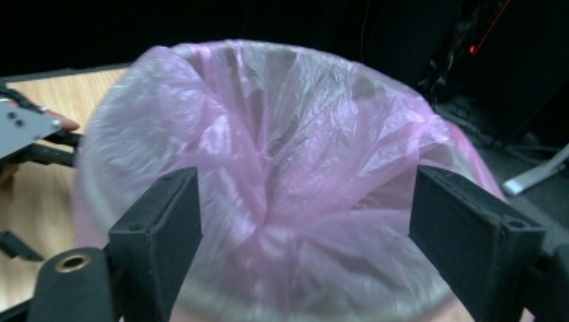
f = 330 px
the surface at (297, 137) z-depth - 9.8 in
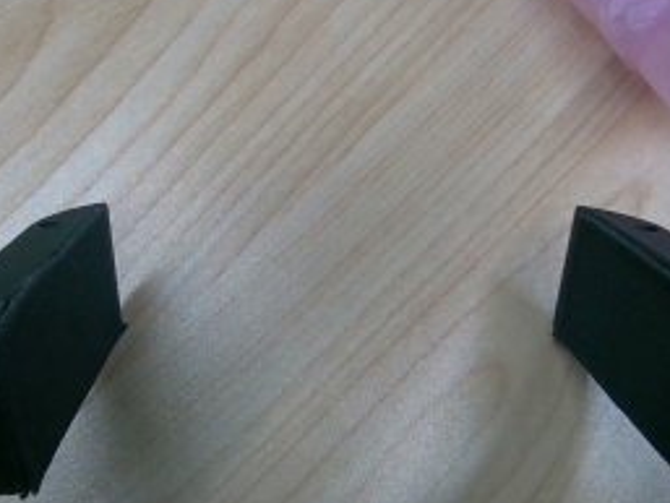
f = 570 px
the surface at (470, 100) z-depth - 4.9 in
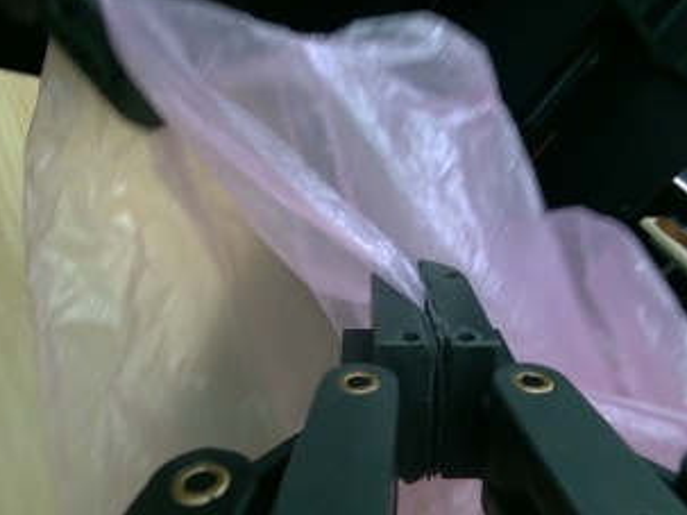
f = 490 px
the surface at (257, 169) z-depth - 5.2 in
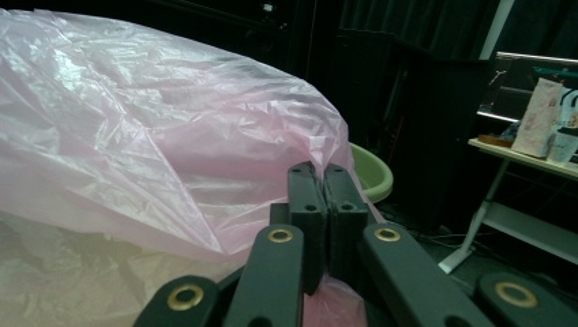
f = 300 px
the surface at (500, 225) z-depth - 65.3 in
